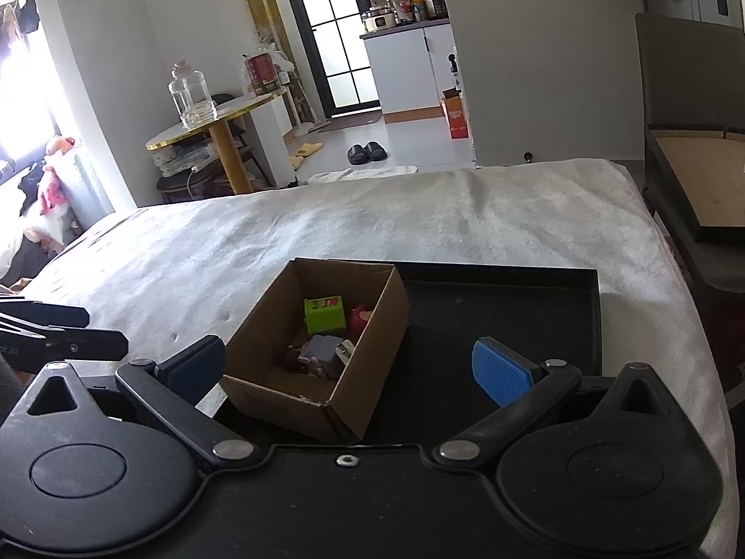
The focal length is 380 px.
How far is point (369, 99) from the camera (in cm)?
323.9
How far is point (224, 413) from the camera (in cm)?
38.8
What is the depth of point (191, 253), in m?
0.84
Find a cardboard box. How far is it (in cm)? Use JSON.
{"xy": [327, 410], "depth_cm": 29.6}
